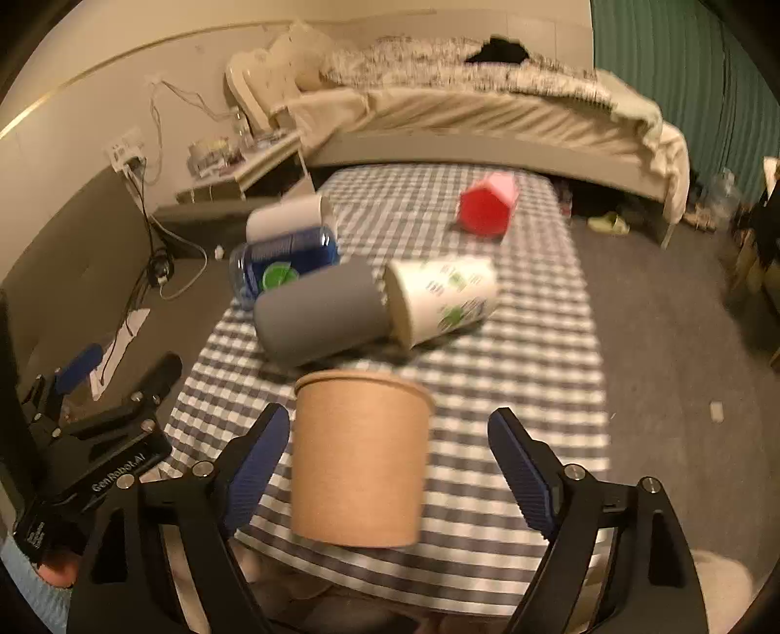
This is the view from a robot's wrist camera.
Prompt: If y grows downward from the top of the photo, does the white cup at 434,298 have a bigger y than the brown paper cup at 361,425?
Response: no

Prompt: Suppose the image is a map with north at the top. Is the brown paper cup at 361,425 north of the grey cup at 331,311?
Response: no

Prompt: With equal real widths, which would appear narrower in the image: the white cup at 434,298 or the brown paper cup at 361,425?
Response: the white cup

